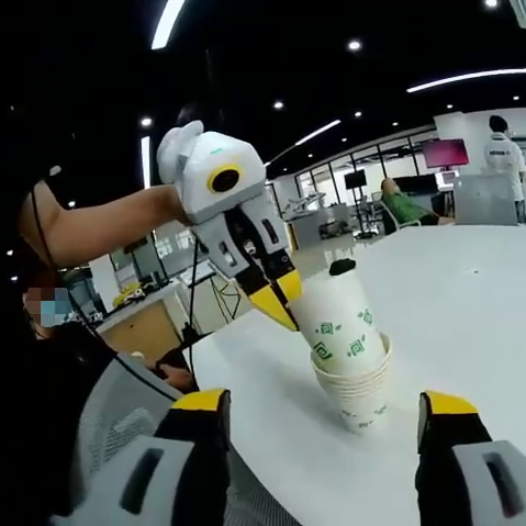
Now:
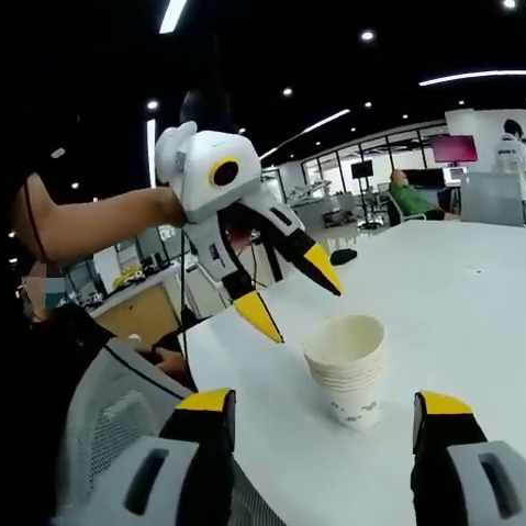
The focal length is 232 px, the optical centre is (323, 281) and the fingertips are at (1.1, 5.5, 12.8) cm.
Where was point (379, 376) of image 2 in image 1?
[387, 380]
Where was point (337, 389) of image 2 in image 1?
[346, 395]
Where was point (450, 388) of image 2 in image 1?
[455, 389]
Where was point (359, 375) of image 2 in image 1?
[367, 380]
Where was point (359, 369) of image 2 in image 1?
[367, 374]
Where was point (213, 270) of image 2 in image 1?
[225, 268]
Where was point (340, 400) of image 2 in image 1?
[350, 406]
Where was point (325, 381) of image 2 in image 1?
[334, 388]
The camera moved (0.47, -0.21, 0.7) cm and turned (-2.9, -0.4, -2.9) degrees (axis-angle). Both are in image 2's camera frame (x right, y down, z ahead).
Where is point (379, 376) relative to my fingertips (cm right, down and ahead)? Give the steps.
Match in image 1: (387, 380)
Lens distortion: too large to triangulate
Estimated depth ~ 18.3 cm
Right of the camera ~ 4.8 cm
Down from the camera ~ 8.1 cm
From the fingertips = (right, down, depth) - fingertips = (4.8, 8.1, 18.3) - (1.1, 5.5, 12.8) = (3.7, 2.6, 5.5) cm
Between the fingers? no
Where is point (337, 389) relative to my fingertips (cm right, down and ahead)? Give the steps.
Match in image 1: (346, 395)
Lens distortion: too large to triangulate
Estimated depth ~ 17.8 cm
Right of the camera ~ 1.2 cm
Down from the camera ~ 8.9 cm
From the fingertips = (right, down, depth) - fingertips = (1.2, 8.9, 17.8) - (1.1, 5.5, 12.8) = (0.1, 3.4, 5.0) cm
Between the fingers? no
